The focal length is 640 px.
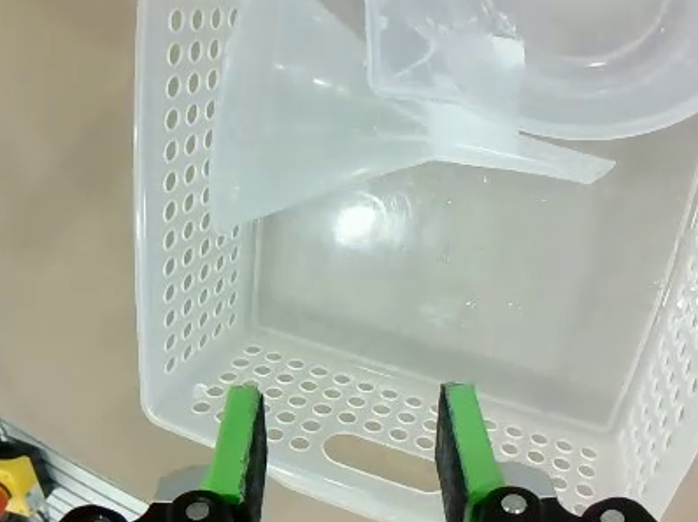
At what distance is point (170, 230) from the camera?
24.0cm

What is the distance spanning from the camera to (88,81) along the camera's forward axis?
0.996 feet

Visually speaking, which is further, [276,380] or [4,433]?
[4,433]

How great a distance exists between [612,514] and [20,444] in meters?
0.772

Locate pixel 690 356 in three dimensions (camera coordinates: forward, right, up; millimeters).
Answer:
(205, 123, -34)

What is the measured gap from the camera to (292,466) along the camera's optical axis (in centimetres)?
24.7

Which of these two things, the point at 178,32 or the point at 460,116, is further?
the point at 460,116

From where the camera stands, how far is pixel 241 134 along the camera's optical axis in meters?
0.263

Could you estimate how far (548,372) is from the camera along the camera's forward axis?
0.903 ft

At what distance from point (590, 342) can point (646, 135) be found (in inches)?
3.66

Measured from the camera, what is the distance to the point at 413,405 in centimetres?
28.9

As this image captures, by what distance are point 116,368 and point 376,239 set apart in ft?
0.645

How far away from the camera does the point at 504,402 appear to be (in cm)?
28.9

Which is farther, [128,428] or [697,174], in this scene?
[128,428]

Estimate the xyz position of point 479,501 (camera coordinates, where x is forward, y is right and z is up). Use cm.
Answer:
(10.6, 2.3, -4.3)

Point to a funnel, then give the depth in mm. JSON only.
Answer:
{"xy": [307, 111], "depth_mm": 268}

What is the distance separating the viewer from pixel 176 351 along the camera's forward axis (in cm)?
26.6

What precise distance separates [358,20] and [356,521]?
0.269m
